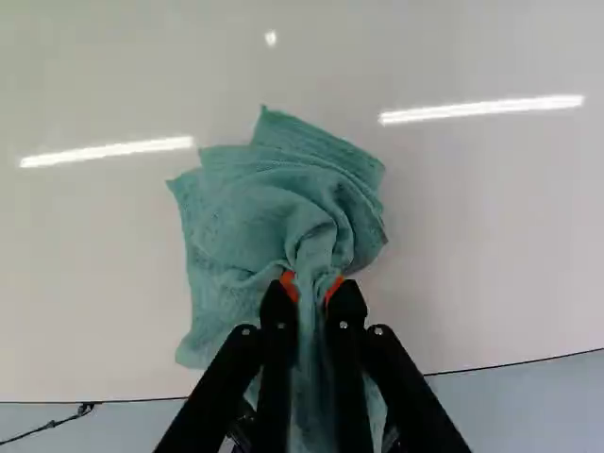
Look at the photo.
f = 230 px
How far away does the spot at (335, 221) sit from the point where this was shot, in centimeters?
Approximately 14.3 centimeters.

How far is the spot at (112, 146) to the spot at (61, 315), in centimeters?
Approximately 17.5 centimeters.

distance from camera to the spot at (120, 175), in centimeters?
It's about 20.8 centimeters away.

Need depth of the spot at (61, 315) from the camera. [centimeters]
Looks like 21.5 centimeters.

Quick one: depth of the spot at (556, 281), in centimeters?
Around 19.5 centimeters.

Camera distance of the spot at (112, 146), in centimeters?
Close to 20.8 centimeters.

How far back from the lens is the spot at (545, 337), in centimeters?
Looks like 19.9 centimeters.

